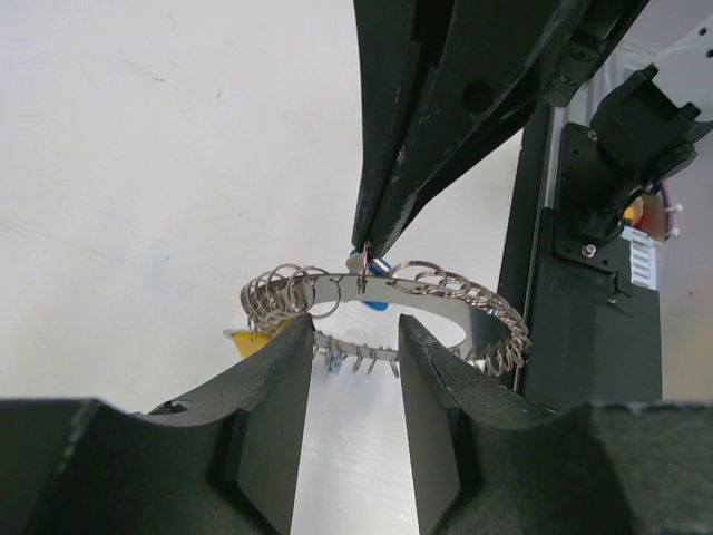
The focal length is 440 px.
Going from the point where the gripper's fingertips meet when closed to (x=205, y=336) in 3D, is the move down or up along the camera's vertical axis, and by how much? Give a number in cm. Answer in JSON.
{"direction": "down", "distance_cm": 3.4}

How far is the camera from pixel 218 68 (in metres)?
0.497

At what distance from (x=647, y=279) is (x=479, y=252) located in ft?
0.602

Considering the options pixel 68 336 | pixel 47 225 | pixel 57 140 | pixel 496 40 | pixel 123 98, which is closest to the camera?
pixel 496 40

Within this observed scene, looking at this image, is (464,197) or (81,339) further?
(464,197)

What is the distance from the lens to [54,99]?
445mm

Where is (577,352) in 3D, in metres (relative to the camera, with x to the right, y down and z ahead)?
(0.203, 0.073, 0.404)

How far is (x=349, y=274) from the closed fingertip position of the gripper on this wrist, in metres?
0.029

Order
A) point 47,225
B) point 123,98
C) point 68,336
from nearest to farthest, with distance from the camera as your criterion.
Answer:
1. point 68,336
2. point 47,225
3. point 123,98

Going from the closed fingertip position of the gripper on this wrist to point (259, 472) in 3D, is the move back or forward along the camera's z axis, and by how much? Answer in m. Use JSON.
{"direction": "back", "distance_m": 0.075}

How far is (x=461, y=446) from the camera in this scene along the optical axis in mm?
61

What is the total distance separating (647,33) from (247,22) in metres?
0.556

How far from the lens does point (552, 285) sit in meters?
0.433

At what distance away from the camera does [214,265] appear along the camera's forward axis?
39.2 cm

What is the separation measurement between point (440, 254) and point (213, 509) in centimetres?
39.0

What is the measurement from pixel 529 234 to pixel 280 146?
0.281m

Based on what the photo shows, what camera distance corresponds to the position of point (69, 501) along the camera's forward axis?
3.2 cm

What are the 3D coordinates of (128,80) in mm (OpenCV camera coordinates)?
(-251, -210, 470)

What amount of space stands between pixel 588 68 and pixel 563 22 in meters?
0.034

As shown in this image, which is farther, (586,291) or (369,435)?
(586,291)

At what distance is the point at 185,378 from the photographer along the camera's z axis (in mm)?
347

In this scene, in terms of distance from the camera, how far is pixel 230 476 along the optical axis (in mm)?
59

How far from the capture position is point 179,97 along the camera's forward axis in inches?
18.53

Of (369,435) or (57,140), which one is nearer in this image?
(369,435)

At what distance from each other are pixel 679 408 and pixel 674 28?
0.785 m

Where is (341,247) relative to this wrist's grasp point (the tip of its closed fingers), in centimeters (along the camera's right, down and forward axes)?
(-1.5, -4.2, 27.0)

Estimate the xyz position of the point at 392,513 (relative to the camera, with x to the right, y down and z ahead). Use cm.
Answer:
(2.5, 18.0, 32.7)
